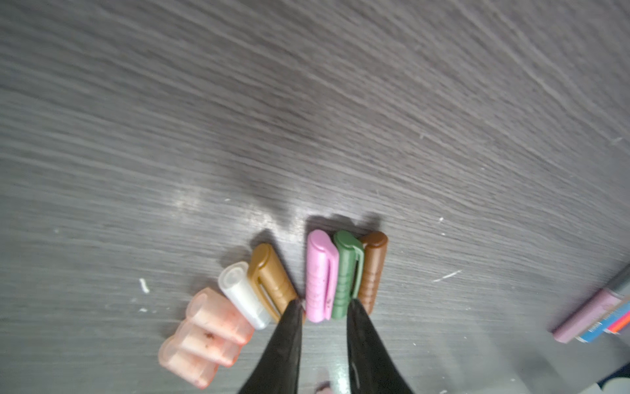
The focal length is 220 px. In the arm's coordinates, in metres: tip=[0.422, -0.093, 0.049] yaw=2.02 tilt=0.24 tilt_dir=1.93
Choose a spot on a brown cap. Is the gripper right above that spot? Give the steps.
Brown cap: at (373, 269)
Spot straight below the gripper: (310, 273)
Error right in the image ~ 0.035 m
Error up in the image ~ -0.004 m
Image right, in the arm's axes = (cos(yaw), sin(yaw)) = (cos(2.02), sin(2.02)) = (-0.434, 0.901)
Image up, in the arm's axes = (-sin(yaw), cos(yaw)) = (-0.901, -0.434)
Move = error right * image right + error up * image up = 0.035 * (-0.434, 0.901) + (-0.004) * (-0.901, -0.434) = (-0.012, 0.033) m
Target = tip + move = (0.422, -0.093) + (-0.012, 0.033) = (0.410, -0.060) m
Distance to move = sqrt((-0.012)**2 + 0.033**2) = 0.035 m
Lined up (within 0.02 m)? 0.035 >= 0.02, so no
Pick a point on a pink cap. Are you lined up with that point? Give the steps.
Pink cap: at (319, 276)
Spot straight below the gripper: (310, 273)
Error right in the image ~ 0.004 m
Error up in the image ~ -0.002 m
Image right, in the arm's axes = (cos(yaw), sin(yaw)) = (cos(2.02), sin(2.02)) = (-0.434, 0.901)
Image up, in the arm's axes = (-sin(yaw), cos(yaw)) = (-0.901, -0.434)
Move = error right * image right + error up * image up = 0.004 * (-0.434, 0.901) + (-0.002) * (-0.901, -0.434) = (0.000, 0.004) m
Target = tip + move = (0.422, -0.093) + (0.000, 0.004) = (0.422, -0.089) m
Distance to move = sqrt(0.000**2 + 0.004**2) = 0.004 m
Lined up (within 0.02 m)? 0.004 < 0.02, so yes
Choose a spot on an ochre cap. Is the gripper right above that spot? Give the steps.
Ochre cap: at (269, 276)
Spot straight below the gripper: (310, 273)
Error right in the image ~ -0.021 m
Error up in the image ~ 0.003 m
Image right, in the arm's axes = (cos(yaw), sin(yaw)) = (cos(2.02), sin(2.02)) = (-0.434, 0.901)
Image up, in the arm's axes = (-sin(yaw), cos(yaw)) = (-0.901, -0.434)
Move = error right * image right + error up * image up = -0.021 * (-0.434, 0.901) + 0.003 * (-0.901, -0.434) = (0.006, -0.020) m
Target = tip + move = (0.422, -0.093) + (0.006, -0.020) = (0.428, -0.113) m
Distance to move = sqrt(0.006**2 + (-0.020)**2) = 0.021 m
Lined up (within 0.02 m)? 0.021 >= 0.02, so no
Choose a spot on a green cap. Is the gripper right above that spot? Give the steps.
Green cap: at (346, 272)
Spot straight below the gripper: (310, 273)
Error right in the image ~ 0.018 m
Error up in the image ~ -0.003 m
Image right, in the arm's axes = (cos(yaw), sin(yaw)) = (cos(2.02), sin(2.02)) = (-0.434, 0.901)
Image up, in the arm's axes = (-sin(yaw), cos(yaw)) = (-0.901, -0.434)
Move = error right * image right + error up * image up = 0.018 * (-0.434, 0.901) + (-0.003) * (-0.901, -0.434) = (-0.005, 0.018) m
Target = tip + move = (0.422, -0.093) + (-0.005, 0.018) = (0.417, -0.075) m
Distance to move = sqrt((-0.005)**2 + 0.018**2) = 0.019 m
Lined up (within 0.02 m)? 0.019 < 0.02, so yes
